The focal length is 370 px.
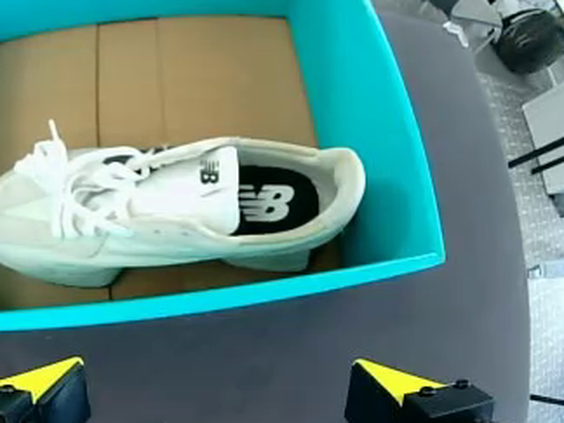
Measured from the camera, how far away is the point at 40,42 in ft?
0.96

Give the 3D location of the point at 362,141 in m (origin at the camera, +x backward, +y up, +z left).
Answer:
(-0.290, 0.056, -0.067)

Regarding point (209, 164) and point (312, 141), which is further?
point (312, 141)

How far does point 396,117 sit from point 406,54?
264 millimetres

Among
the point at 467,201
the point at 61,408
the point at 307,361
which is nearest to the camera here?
the point at 61,408

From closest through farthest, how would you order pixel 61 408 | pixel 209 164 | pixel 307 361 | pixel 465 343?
pixel 61 408
pixel 209 164
pixel 307 361
pixel 465 343

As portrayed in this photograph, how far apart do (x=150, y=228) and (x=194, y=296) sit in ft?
0.18

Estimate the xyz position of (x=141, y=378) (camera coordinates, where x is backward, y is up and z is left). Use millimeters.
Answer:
(-270, -142, 115)

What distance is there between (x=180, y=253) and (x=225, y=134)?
0.509 feet

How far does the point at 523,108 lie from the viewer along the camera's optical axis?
5.819 ft

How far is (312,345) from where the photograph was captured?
0.32 metres

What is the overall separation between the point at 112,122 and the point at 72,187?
121 millimetres

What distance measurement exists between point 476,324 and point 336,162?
306 millimetres

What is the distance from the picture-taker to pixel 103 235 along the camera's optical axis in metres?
0.20

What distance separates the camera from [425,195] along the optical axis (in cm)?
22.7

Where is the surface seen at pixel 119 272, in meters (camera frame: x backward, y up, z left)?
(-0.264, -0.047, 0.127)

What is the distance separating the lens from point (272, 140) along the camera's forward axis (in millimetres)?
346

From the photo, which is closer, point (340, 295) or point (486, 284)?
point (340, 295)

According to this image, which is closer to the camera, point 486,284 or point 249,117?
point 249,117

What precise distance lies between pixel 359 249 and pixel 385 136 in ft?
0.33

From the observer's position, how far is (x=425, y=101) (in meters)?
0.44

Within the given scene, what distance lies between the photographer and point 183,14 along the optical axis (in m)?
0.34

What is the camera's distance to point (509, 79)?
1.79 meters
